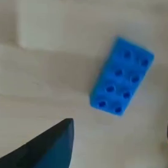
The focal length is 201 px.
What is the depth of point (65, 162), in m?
0.089
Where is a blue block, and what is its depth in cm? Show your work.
Pixel: (121, 76)
Endpoints: (105, 111), (136, 44)
Size in the image = sqrt((136 - 105)**2 + (111 - 44)**2) = 74 px
Actual size ~ 6.8 cm
Depth = focal length * actual size / size in the image = 201 * 6.8 / 74 = 18.5 cm
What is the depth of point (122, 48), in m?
0.179
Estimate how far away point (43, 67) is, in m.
0.188
